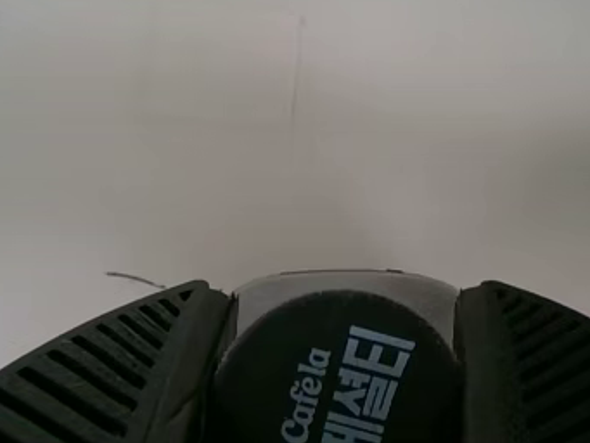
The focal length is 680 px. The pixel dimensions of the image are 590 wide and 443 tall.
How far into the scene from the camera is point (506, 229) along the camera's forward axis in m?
0.281

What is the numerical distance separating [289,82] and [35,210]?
0.115 meters

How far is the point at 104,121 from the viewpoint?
29.1cm

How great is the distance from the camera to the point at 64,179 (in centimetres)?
28.5

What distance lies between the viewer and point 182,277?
275 millimetres

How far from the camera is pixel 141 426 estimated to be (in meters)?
0.088

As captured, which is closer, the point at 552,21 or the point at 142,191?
the point at 142,191

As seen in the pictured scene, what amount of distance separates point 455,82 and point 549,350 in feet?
0.727

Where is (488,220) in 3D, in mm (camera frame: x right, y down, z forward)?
(83, 0, 282)

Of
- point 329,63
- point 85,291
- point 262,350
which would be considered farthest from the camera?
point 329,63

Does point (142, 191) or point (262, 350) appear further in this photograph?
point (142, 191)

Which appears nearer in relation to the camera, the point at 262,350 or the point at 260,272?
the point at 262,350

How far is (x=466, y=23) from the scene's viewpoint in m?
0.305

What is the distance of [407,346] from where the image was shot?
3.88 inches

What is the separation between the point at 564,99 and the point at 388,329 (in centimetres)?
23.6

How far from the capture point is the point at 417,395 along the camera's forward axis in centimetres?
9.6

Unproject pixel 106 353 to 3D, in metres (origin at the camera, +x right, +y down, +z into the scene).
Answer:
(-0.027, 0.020, 0.104)

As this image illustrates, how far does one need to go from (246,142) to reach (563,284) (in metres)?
0.147

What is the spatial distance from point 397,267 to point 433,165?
0.048 m

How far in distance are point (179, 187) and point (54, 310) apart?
67 mm

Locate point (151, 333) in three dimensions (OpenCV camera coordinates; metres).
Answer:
(-0.022, 0.018, 0.110)

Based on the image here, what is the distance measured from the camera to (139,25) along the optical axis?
0.990 feet

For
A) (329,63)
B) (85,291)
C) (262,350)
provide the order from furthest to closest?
(329,63), (85,291), (262,350)
